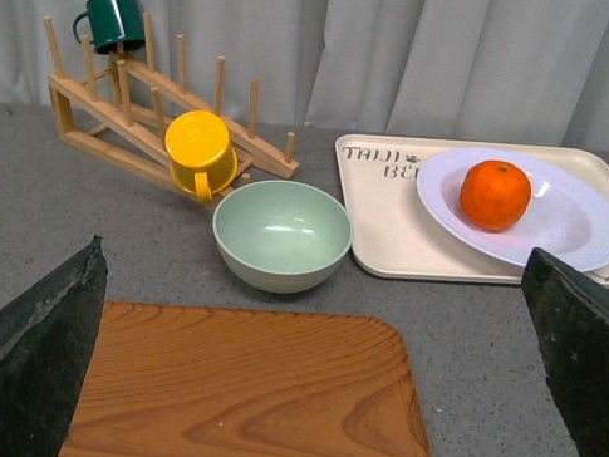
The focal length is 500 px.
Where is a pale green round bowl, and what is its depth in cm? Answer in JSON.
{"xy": [280, 232], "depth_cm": 54.3}
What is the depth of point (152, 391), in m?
0.384
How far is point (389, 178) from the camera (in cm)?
66.7
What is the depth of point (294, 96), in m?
0.747
